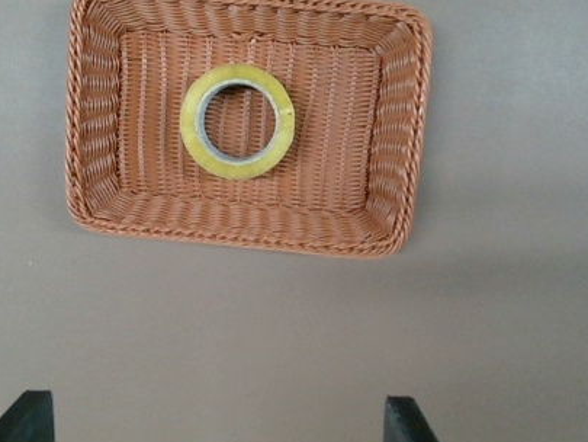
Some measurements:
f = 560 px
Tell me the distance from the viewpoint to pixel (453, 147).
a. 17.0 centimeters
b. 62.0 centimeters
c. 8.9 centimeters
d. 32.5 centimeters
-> b. 62.0 centimeters
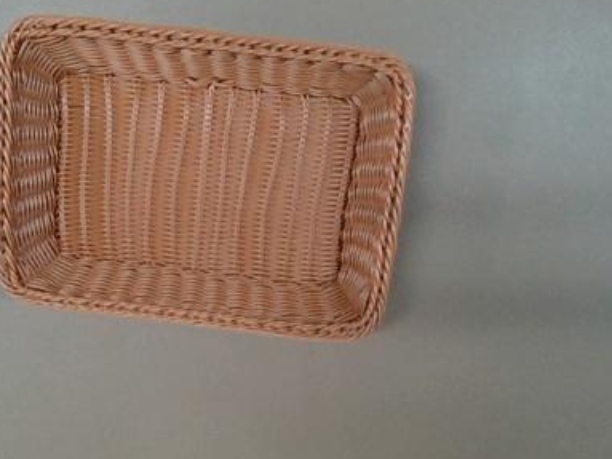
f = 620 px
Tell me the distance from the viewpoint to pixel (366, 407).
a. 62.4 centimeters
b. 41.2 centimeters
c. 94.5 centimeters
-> a. 62.4 centimeters
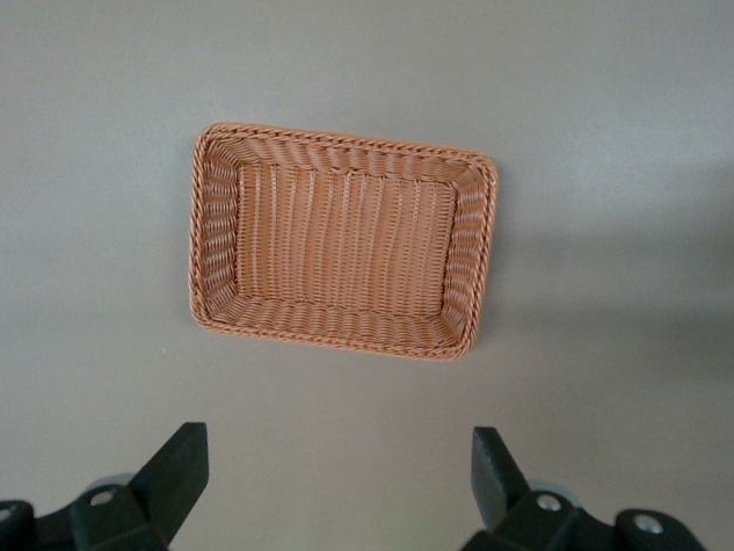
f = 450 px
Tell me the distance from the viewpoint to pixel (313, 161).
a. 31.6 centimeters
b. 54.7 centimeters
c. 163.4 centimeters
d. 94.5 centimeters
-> b. 54.7 centimeters
